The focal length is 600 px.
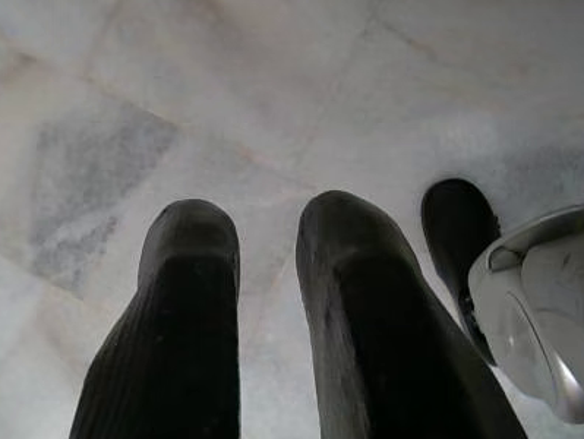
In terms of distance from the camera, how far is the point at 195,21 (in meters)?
0.68

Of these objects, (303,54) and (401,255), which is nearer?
(401,255)

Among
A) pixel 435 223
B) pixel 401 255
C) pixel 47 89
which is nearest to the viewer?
pixel 401 255

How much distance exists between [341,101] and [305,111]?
4.1 cm

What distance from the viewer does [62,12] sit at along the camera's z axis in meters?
0.70

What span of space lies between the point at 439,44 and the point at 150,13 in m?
0.33

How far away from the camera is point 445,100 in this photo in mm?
646

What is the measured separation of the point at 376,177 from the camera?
0.66 m

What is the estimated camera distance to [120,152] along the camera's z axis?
2.312ft

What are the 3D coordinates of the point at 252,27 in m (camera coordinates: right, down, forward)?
(-0.045, -0.218, 0.666)

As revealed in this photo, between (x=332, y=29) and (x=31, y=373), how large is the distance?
574mm

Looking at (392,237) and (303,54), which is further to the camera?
(303,54)

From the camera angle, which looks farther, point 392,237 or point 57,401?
point 57,401

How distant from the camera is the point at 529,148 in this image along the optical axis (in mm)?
642

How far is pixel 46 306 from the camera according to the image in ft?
2.45

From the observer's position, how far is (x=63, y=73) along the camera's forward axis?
2.321 feet

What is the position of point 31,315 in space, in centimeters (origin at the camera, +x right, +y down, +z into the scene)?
(-33.9, 12.5, 75.1)

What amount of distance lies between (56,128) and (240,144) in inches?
9.42

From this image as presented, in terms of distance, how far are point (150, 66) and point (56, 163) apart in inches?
6.77

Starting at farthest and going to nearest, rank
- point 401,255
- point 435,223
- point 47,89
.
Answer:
point 47,89, point 435,223, point 401,255

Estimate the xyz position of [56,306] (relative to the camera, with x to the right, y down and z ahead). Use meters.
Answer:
(-0.302, 0.112, 0.743)

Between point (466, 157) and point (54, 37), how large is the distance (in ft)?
1.66

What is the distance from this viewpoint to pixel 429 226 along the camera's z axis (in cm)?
63.6
